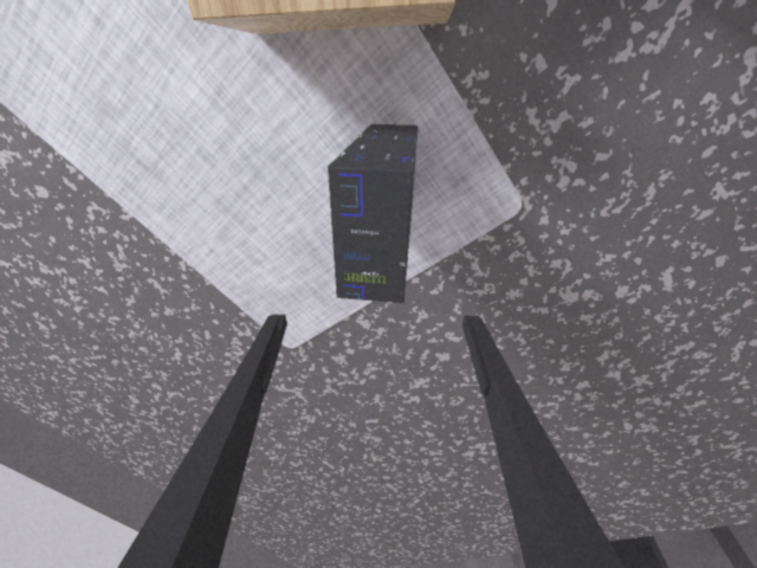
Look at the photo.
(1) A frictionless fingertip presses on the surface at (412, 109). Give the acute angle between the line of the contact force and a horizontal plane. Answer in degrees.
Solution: 90
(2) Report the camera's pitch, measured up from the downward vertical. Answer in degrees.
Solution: 33
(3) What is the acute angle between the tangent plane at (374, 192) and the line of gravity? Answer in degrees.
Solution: 90
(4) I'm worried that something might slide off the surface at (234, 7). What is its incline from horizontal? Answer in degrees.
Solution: 0
